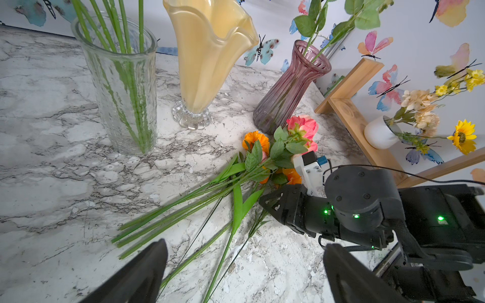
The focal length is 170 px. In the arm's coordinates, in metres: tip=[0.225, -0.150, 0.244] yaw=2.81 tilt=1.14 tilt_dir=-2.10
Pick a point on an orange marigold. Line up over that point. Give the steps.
Orange marigold: pixel (248, 138)
Going straight down, the gripper lands at: (185, 274)
Error right in the picture ≈ 0.098 m
Error up in the picture ≈ 0.273 m
Picture right, in the arm's axes = (cos(yaw), sin(yaw)) = (cos(2.81), sin(2.81)) = (-0.946, 0.326)
Picture up, in the arm's axes = (-sin(yaw), cos(yaw)) = (-0.326, -0.946)
Move = error right × picture right + error up × picture up = 0.098 × (-0.946, 0.326) + 0.273 × (-0.326, -0.946) = (-0.182, -0.226) m
Goal = tip + move = (0.225, -0.150) + (-0.182, -0.226) = (0.043, -0.376) m
Length of the move = √((-0.182)² + (-0.226)²) = 0.290 m
Lined up before the move (within 0.02 m)? 0.290 ≥ 0.02, so no
